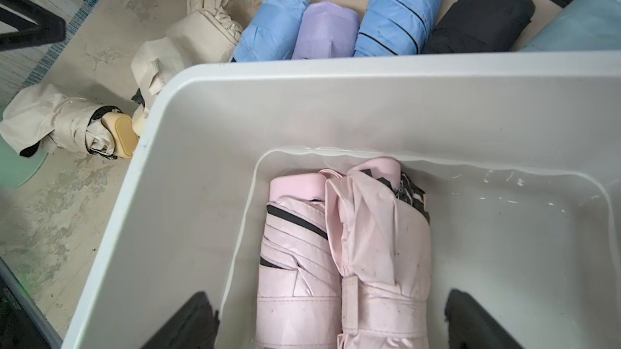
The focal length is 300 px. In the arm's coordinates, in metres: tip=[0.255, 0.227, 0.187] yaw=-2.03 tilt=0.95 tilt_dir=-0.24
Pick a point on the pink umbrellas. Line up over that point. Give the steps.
Pink umbrellas: pixel (299, 292)
Spot straight below the gripper: (380, 305)
Error right in the picture ≈ -0.062 m
Error up in the picture ≈ 0.007 m
Picture right, in the arm's axes = (cos(yaw), sin(yaw)) = (cos(-2.03), sin(-2.03)) = (-0.443, -0.896)
Picture up, in the arm's axes = (-sin(yaw), cos(yaw)) = (0.896, -0.443)
Move = error right × picture right + error up × picture up = -0.062 × (-0.443, -0.896) + 0.007 × (0.896, -0.443) = (0.034, 0.052) m
Goal = tip + move = (0.255, 0.227) + (0.034, 0.052) = (0.289, 0.279) m
Length of the move = √(0.034² + 0.052²) = 0.062 m
Lined up already (within 0.02 m)? 0.062 ≥ 0.02, so no
